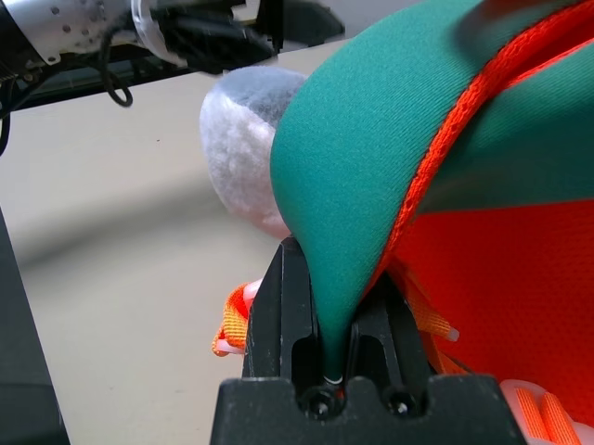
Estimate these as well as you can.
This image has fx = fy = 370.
What is the depth value of the point at x=216, y=236?
[A] 9.1 inches [B] 24.8 inches [C] 15.0 inches
[C]
What is the depth value of the point at x=467, y=143?
[A] 0.9 inches [B] 5.7 inches [C] 1.7 inches [D] 3.1 inches
[D]
What is the depth value of the point at x=51, y=271?
[A] 13.5 inches [B] 8.6 inches
[A]
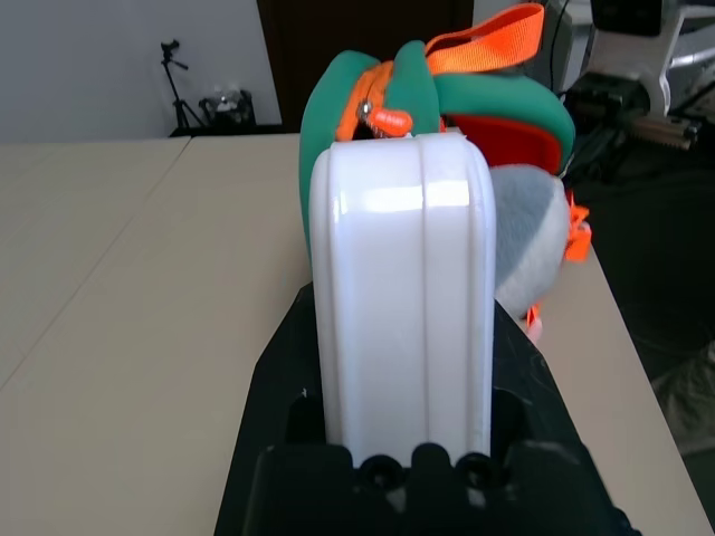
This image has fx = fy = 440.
What is the depth value of the point at x=173, y=508?
[A] 6.9 inches [B] 12.2 inches
[B]
What is the depth value of the point at x=506, y=427?
[A] 6.1 inches [B] 1.6 inches [C] 0.8 inches [D] 3.1 inches
[D]
What is the depth value of the point at x=70, y=434?
[A] 7.6 inches [B] 13.8 inches
[B]
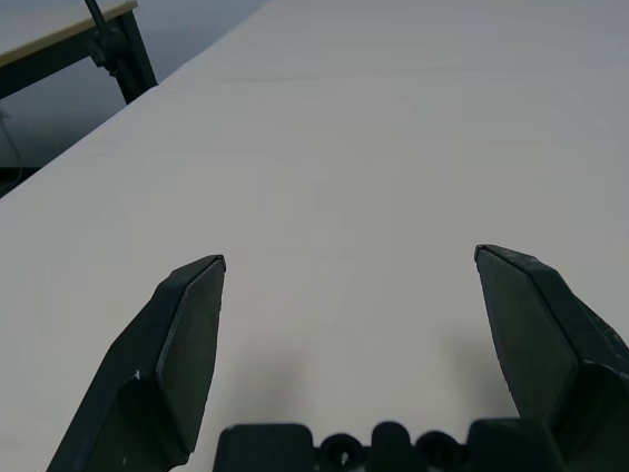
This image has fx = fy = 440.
What is the depth value of the point at x=212, y=327?
[A] 1.6 inches [B] 4.4 inches [C] 7.2 inches [D] 2.7 inches
[B]
What is the depth value of the point at x=190, y=293?
[A] 3.9 inches [B] 2.6 inches
[A]
What is the depth value of the point at x=530, y=330?
[A] 3.6 inches [B] 1.7 inches [C] 0.8 inches [D] 7.5 inches
[A]
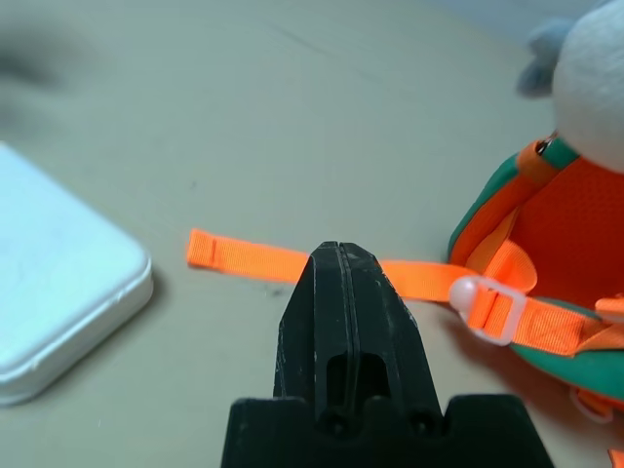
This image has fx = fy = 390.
What is the depth value of the point at x=451, y=291?
[A] 8.7 inches [B] 4.1 inches
[A]
What is the depth value of the point at x=329, y=357?
[A] 3.0 inches [B] 2.0 inches
[A]
What is the depth value of the point at x=213, y=386?
[A] 70.9 inches [B] 15.5 inches [C] 33.2 inches [D] 7.3 inches
[D]
